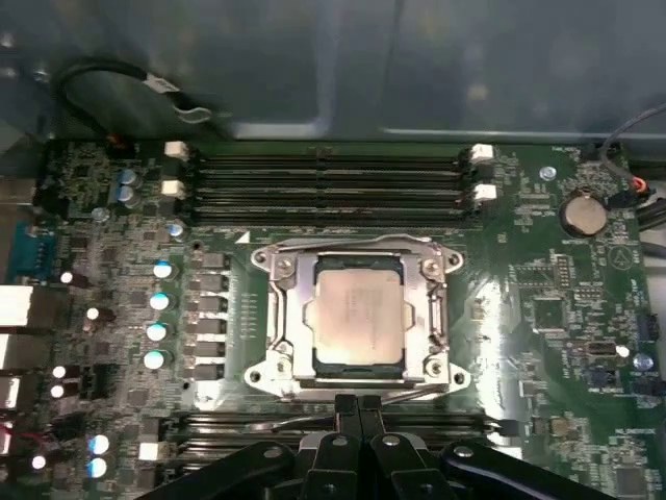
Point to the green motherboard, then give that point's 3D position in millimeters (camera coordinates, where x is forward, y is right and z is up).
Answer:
(541, 314), at (197, 101, -28)

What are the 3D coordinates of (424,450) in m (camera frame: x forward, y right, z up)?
(0.111, 0.025, -0.053)

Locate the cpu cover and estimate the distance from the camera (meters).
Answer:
(288, 302), 0.192 meters

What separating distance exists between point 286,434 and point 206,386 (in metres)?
0.04

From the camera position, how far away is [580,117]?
195 millimetres

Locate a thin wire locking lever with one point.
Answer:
(421, 391)

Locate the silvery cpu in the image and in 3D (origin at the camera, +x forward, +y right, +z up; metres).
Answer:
[356,308], at (0.189, 0.012, -0.025)

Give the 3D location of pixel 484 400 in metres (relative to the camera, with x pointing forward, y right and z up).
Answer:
(0.188, 0.070, -0.067)

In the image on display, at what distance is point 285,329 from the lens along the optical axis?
7.48 inches

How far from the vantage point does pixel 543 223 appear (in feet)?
0.68

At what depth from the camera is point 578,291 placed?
200mm

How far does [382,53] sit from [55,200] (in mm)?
165

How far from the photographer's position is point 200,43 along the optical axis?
153 millimetres

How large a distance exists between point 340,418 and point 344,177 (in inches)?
4.55

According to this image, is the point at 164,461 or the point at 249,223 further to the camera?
the point at 249,223

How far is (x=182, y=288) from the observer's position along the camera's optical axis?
19.8cm

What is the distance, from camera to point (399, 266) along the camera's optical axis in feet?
0.64

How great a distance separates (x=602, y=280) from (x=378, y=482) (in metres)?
0.16

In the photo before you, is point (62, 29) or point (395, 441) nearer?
point (395, 441)

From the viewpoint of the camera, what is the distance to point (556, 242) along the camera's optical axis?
0.20 metres
